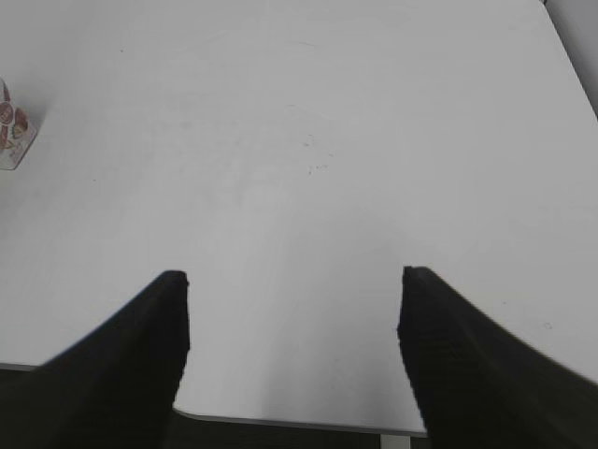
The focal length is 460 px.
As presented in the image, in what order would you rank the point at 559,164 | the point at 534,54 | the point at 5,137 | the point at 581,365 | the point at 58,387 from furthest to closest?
the point at 534,54 → the point at 559,164 → the point at 5,137 → the point at 581,365 → the point at 58,387

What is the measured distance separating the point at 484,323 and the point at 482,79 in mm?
504

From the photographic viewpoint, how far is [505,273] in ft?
1.27

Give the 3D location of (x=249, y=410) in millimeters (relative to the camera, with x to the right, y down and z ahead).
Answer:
(-36, 141, 321)

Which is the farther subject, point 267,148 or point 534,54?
point 534,54

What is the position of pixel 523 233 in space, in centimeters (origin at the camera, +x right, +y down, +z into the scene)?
(19.7, 2.3, 41.0)

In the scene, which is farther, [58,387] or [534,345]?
[534,345]

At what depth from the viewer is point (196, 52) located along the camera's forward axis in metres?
0.56

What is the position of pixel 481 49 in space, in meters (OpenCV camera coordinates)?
(0.221, -0.194, 0.567)

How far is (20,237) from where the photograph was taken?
1.312ft

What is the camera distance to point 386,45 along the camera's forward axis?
1.867ft

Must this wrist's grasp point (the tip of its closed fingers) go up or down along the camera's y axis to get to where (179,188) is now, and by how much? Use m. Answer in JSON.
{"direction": "up", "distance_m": 0.043}

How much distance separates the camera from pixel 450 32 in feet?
1.93

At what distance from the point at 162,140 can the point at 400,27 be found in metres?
0.34

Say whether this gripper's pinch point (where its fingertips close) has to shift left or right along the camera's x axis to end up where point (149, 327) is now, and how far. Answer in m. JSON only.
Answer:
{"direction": "left", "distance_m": 0.029}

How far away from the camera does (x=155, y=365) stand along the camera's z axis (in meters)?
0.10

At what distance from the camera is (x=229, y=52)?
55.6cm

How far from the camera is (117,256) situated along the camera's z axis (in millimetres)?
390

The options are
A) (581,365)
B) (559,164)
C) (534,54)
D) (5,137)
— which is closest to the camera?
(581,365)

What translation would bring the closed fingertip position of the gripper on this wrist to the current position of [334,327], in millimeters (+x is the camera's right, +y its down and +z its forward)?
(27, 68, 235)

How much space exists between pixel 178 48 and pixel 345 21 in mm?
215

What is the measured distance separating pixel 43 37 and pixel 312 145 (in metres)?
0.37

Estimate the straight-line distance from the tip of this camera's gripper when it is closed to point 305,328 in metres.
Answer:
0.24

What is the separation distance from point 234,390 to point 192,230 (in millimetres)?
143

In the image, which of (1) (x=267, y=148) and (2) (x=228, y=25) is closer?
(1) (x=267, y=148)

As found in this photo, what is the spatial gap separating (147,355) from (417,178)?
38.7 cm

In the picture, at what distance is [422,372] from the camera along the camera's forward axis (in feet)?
0.35
